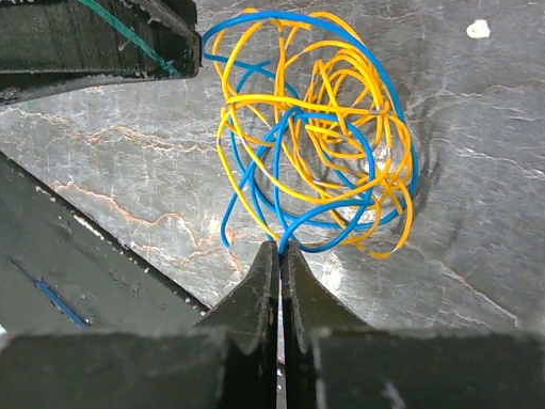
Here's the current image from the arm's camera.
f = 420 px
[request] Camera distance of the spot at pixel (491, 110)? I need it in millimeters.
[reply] around 133 mm
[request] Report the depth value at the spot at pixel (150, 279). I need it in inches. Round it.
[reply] around 9 in
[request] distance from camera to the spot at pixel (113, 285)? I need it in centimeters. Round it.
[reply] around 24 cm
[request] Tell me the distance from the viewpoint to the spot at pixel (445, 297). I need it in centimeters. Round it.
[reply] around 14 cm
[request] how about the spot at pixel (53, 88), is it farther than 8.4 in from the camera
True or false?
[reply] false
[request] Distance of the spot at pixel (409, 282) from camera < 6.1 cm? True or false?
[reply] false
